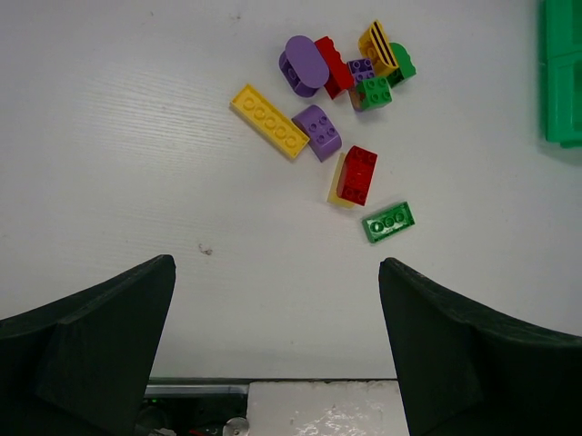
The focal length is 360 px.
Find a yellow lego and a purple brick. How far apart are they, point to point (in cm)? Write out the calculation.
Yellow lego: at (253, 108), depth: about 39.9 cm
Purple brick: at (312, 120), depth: about 40.6 cm
Difference across the image: about 6.8 cm
Depth difference = 40.6 - 39.9 = 0.7 cm
Distance = sqrt(difference across the image^2 + depth difference^2) = sqrt(6.8^2 + 0.7^2) = 6.8 cm
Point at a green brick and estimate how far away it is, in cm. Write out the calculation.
Position in the image: (395, 218)
Edges: (382, 209), (393, 233)
Apparent size = sqrt((393 - 382)^2 + (233 - 209)^2) = 26 px
Real size: about 3.3 cm
Depth = focal length * real size / apparent size = 360 * 3.3 / 26 = 45.7 cm
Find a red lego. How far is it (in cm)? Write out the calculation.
Position in the image: (340, 82)
Edges: (318, 40), (343, 90)
Apparent size = sqrt((343 - 318)^2 + (90 - 40)^2) = 56 px
Real size: about 6.3 cm
Depth = focal length * real size / apparent size = 360 * 6.3 / 56 = 40.5 cm
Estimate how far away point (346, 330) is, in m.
0.428
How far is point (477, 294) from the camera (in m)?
0.479
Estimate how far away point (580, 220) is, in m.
0.533
